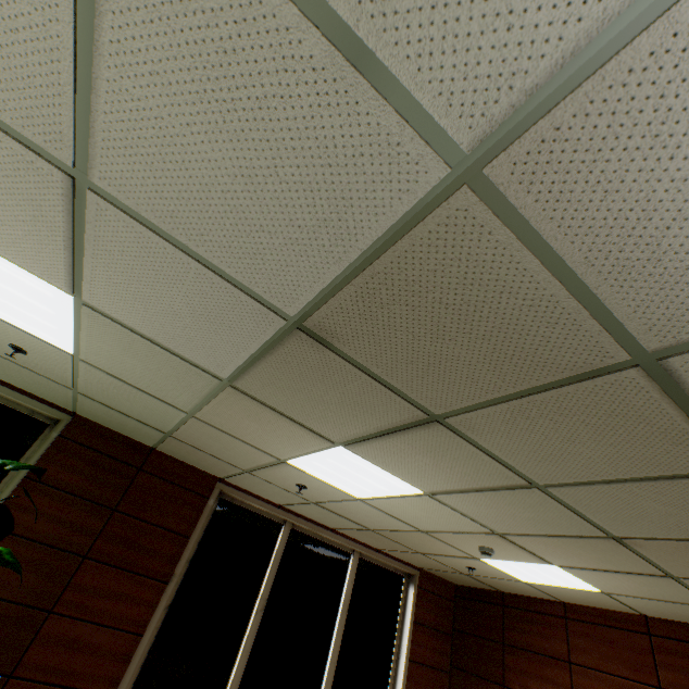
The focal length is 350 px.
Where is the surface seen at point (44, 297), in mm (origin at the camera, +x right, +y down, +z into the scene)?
(-1872, -294, 2161)

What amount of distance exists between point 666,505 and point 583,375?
1.41 m

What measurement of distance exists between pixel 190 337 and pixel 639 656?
21.0 feet

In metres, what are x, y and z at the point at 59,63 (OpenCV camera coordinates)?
(-0.84, -0.82, 1.02)

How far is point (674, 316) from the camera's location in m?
1.12

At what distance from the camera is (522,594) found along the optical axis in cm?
566

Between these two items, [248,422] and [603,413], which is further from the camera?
[248,422]

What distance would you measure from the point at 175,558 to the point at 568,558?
4432 millimetres

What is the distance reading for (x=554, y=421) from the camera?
173cm

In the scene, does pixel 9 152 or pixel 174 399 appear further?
pixel 174 399

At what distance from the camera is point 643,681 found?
4155mm

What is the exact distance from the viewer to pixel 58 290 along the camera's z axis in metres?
2.06

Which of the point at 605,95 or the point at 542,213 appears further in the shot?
the point at 542,213

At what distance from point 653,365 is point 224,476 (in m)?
4.85

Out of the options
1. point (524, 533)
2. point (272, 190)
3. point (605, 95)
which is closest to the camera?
point (605, 95)

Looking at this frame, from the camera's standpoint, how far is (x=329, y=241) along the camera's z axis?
125cm

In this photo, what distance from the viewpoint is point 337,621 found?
529 centimetres

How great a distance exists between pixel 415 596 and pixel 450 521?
11.8 ft

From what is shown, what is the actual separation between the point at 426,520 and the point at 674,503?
2209 mm

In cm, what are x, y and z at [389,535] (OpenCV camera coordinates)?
(63, 266, 484)

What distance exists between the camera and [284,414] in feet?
8.54

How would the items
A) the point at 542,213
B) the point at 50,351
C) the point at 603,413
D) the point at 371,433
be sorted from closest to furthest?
the point at 542,213 < the point at 603,413 < the point at 371,433 < the point at 50,351

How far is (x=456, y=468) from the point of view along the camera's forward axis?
8.18ft
